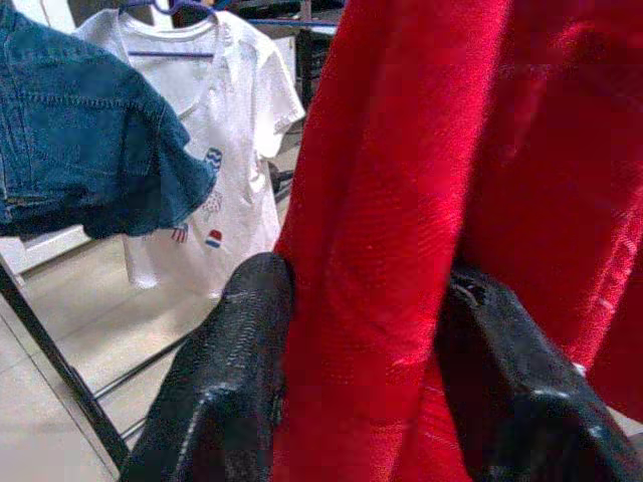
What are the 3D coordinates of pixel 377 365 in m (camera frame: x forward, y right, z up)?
(0.079, 0.010, -0.023)

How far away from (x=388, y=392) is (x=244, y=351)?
0.111 feet

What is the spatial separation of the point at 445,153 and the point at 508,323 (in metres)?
0.030

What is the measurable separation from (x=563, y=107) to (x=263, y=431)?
0.264 ft

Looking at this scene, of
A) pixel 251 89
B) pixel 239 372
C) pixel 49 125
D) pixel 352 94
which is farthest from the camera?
pixel 251 89

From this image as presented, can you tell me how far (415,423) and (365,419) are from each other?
12 millimetres

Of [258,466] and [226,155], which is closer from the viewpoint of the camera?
[258,466]

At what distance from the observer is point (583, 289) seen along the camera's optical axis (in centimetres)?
8.1

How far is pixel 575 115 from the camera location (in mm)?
78

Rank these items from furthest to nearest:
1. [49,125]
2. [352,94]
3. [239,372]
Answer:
[49,125] > [352,94] > [239,372]

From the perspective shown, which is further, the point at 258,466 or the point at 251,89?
the point at 251,89

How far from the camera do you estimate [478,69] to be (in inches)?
2.58

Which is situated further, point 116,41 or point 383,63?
point 116,41

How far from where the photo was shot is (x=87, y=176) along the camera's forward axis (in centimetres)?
58.6

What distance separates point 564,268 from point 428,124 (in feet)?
0.138

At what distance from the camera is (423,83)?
66mm

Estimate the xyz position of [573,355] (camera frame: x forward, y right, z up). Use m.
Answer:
(0.084, 0.051, -0.023)

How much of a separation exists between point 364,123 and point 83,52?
0.592 metres

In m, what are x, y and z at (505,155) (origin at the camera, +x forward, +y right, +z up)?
(0.089, 0.040, 0.019)

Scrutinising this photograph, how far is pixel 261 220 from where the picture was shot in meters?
0.865

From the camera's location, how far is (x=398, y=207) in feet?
0.231

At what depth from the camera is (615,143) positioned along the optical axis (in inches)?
2.90

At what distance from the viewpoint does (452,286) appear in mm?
78
